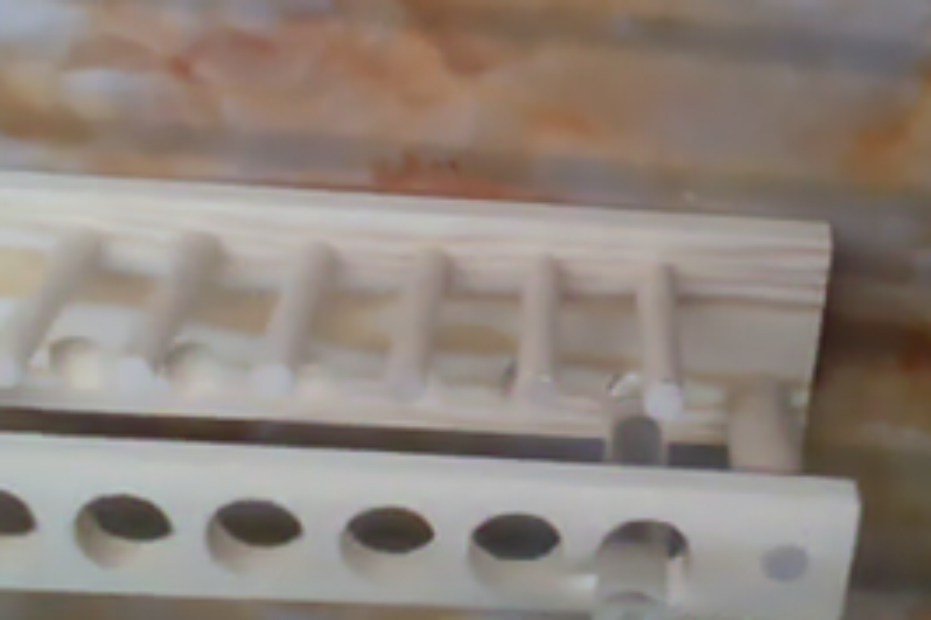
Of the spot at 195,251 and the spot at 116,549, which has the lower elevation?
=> the spot at 195,251
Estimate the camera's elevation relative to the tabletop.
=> 37.6cm
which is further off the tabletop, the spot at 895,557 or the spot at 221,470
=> the spot at 221,470
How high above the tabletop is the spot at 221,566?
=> 8.3cm
